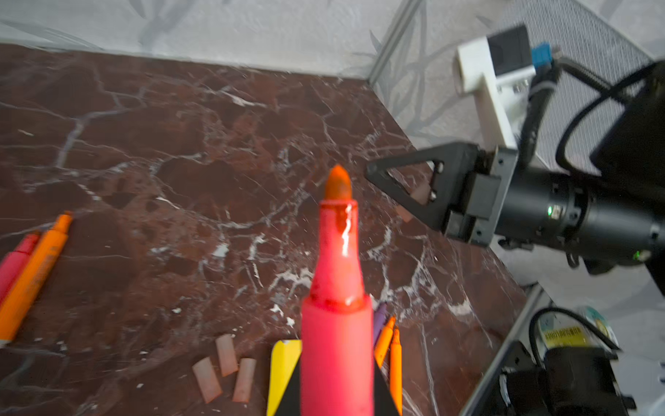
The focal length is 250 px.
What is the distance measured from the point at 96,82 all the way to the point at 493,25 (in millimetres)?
779

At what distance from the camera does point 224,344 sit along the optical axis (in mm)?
265

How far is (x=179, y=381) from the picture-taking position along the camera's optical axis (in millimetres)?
244

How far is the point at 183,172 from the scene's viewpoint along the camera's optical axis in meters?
0.359

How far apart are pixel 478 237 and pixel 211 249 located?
0.300 meters

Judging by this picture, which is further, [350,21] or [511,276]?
[350,21]

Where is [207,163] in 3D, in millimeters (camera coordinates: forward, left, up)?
(383, 191, 63)

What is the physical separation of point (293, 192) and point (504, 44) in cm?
32.6

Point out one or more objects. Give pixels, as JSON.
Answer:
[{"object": "red pen", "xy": [337, 296]}]

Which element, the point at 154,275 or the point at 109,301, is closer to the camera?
the point at 109,301

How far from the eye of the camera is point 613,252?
16.7cm

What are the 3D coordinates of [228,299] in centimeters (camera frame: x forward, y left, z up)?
(29.9, 12.5, -10.3)

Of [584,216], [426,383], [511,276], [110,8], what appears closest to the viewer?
[584,216]

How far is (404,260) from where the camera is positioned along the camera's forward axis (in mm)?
453

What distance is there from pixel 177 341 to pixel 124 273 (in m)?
0.090

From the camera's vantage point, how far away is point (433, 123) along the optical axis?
0.717 m

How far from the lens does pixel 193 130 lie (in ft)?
1.328

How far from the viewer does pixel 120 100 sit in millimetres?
377
